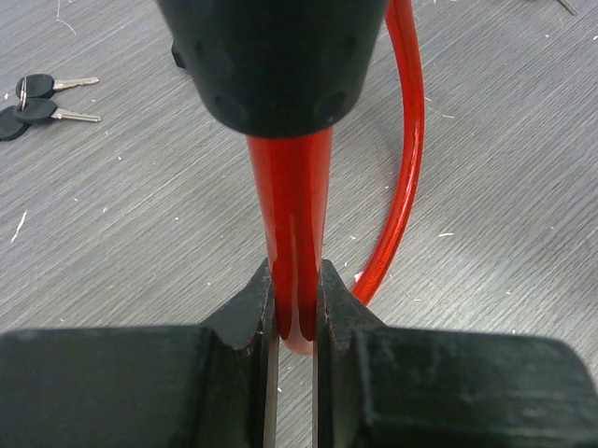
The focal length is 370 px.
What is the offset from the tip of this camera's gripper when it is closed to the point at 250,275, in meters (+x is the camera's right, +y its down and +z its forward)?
(-0.029, 0.016, 0.089)

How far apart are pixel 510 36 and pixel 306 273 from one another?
0.320m

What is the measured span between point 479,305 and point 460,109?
148 millimetres

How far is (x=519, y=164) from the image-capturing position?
0.847 ft

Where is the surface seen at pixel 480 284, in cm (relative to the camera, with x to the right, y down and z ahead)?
(11.4, 3.7, 23.0)

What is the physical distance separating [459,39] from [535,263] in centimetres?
19.2

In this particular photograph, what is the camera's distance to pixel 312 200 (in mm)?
68

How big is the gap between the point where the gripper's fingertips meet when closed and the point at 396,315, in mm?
105

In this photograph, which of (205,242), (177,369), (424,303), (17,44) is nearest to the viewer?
(177,369)

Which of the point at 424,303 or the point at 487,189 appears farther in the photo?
the point at 487,189

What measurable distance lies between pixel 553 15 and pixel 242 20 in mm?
380

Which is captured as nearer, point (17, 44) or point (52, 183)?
point (52, 183)

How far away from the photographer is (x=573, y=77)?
0.930 feet

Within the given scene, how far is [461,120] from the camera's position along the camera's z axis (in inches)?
10.75

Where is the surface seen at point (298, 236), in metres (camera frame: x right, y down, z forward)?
(0.000, 0.002, 0.076)

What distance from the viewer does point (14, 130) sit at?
0.281 m

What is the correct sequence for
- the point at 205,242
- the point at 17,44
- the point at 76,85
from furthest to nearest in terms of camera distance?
the point at 17,44
the point at 76,85
the point at 205,242

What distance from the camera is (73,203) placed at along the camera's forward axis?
262mm

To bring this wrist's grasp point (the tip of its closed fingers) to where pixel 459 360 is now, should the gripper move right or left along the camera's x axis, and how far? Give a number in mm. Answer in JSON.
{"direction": "right", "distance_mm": 17}

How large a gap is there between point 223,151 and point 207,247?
2.94 inches

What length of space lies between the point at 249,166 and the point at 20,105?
0.188m

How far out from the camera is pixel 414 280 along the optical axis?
0.763ft

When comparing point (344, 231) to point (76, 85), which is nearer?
point (344, 231)

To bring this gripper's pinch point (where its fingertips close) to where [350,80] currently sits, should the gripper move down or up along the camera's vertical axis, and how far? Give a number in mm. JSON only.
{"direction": "up", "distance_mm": 37}

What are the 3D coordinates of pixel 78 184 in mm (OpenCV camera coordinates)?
(-162, -31, 268)

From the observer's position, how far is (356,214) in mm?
250

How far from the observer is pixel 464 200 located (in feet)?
0.822
